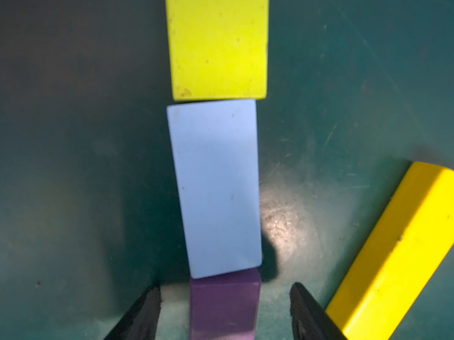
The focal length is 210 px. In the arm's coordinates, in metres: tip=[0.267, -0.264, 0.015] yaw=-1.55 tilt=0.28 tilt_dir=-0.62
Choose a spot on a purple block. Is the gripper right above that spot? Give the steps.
Purple block: pixel (224, 306)
Where the gripper would land: (224, 283)
Gap right in the picture ≈ -0.002 m
Gap up in the picture ≈ 0.001 m
Picture right, in the arm's axes = (cos(yaw), sin(yaw)) = (cos(-1.55), sin(-1.55)) = (0.021, -1.000)
Picture up, in the arm's axes = (-sin(yaw), cos(yaw)) = (1.000, 0.021)
Move = gap right * picture right + gap up * picture up = -0.002 * (0.021, -1.000) + 0.001 * (1.000, 0.021) = (0.001, 0.002) m
Target = tip + move = (0.267, -0.264) + (0.001, 0.002) = (0.268, -0.262) m
Distance to move = sqrt(0.001^2 + 0.002^2) = 0.002 m
Lined up (within 0.02 m)? 0.002 < 0.02, so yes
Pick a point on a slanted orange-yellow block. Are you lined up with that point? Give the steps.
Slanted orange-yellow block: pixel (404, 250)
Where the gripper would land: (224, 283)
Gap right in the picture ≈ 0.082 m
Gap up in the picture ≈ 0.012 m
Picture right, in the arm's axes = (cos(yaw), sin(yaw)) = (cos(-1.55), sin(-1.55)) = (0.021, -1.000)
Picture up, in the arm's axes = (-sin(yaw), cos(yaw)) = (1.000, 0.021)
Move = gap right * picture right + gap up * picture up = 0.082 * (0.021, -1.000) + 0.012 * (1.000, 0.021) = (0.014, -0.082) m
Target = tip + move = (0.267, -0.264) + (0.014, -0.082) = (0.281, -0.346) m
Distance to move = sqrt(0.014^2 + (-0.082)^2) = 0.083 m
Lined up (within 0.02 m)? 0.083 >= 0.02, so no
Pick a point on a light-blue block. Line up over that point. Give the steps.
Light-blue block: pixel (217, 186)
Where the gripper would land: (224, 283)
Gap right in the picture ≈ -0.005 m
Gap up in the picture ≈ 0.048 m
Picture right, in the arm's axes = (cos(yaw), sin(yaw)) = (cos(-1.55), sin(-1.55)) = (0.021, -1.000)
Picture up, in the arm's axes = (-sin(yaw), cos(yaw)) = (1.000, 0.021)
Move = gap right * picture right + gap up * picture up = -0.005 * (0.021, -1.000) + 0.048 * (1.000, 0.021) = (0.048, 0.006) m
Target = tip + move = (0.267, -0.264) + (0.048, 0.006) = (0.315, -0.258) m
Distance to move = sqrt(0.048^2 + 0.006^2) = 0.048 m
Lined up already (within 0.02 m)? 0.048 >= 0.02, so no
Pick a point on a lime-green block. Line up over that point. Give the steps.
Lime-green block: pixel (217, 32)
Where the gripper would land: (224, 283)
Gap right in the picture ≈ -0.004 m
Gap up in the picture ≈ 0.092 m
Picture right, in the arm's axes = (cos(yaw), sin(yaw)) = (cos(-1.55), sin(-1.55)) = (0.021, -1.000)
Picture up, in the arm's axes = (-sin(yaw), cos(yaw)) = (1.000, 0.021)
Move = gap right * picture right + gap up * picture up = -0.004 * (0.021, -1.000) + 0.092 * (1.000, 0.021) = (0.092, 0.006) m
Target = tip + move = (0.267, -0.264) + (0.092, 0.006) = (0.359, -0.258) m
Distance to move = sqrt(0.092^2 + 0.006^2) = 0.092 m
Lined up already (within 0.02 m)? 0.092 >= 0.02, so no
